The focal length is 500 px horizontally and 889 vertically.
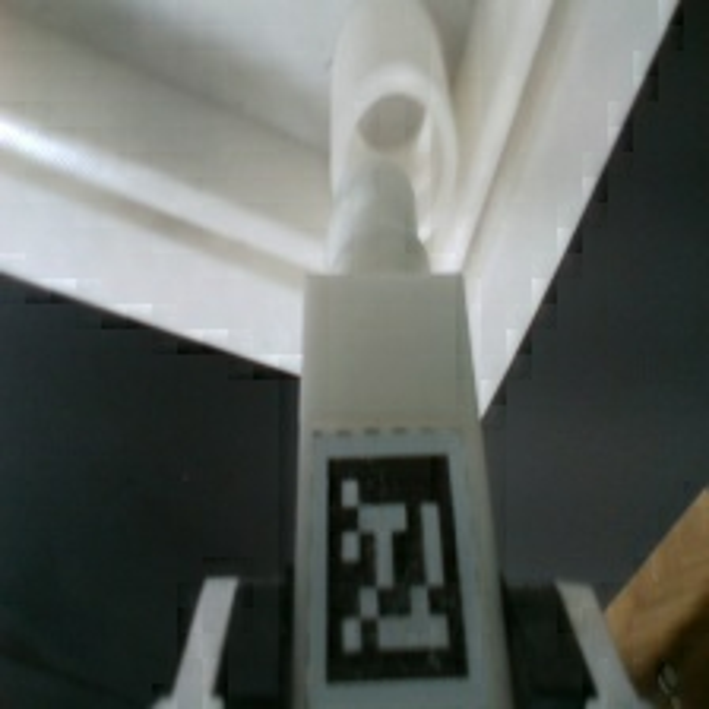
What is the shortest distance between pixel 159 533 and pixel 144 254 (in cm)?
12.7

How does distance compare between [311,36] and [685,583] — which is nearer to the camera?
[311,36]

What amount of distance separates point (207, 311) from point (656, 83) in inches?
5.68

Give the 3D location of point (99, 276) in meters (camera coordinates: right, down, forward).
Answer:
(-0.074, -0.011, 0.142)

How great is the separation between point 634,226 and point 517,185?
0.07 m

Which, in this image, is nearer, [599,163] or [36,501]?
[599,163]

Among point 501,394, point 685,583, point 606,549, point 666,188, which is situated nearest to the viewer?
point 666,188

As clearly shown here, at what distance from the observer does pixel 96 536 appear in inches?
9.51

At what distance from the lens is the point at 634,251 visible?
0.604 ft

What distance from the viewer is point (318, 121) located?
6.06 inches

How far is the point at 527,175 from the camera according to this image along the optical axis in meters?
0.13

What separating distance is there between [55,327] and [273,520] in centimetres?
10.4

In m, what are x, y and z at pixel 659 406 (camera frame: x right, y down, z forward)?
(0.132, 0.014, 0.221)

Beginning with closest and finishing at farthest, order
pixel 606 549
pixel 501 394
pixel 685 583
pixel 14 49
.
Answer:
pixel 14 49
pixel 501 394
pixel 606 549
pixel 685 583

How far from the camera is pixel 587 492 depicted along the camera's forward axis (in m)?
0.24

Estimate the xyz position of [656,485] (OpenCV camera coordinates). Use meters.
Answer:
(0.146, 0.038, 0.246)

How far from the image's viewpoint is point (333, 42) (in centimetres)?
14.4

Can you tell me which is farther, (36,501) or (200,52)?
(36,501)

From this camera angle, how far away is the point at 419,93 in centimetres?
12.9

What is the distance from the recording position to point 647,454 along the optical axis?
235mm

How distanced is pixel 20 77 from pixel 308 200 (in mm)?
76

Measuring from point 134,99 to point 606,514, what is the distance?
0.24 metres

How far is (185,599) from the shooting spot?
26.9 centimetres
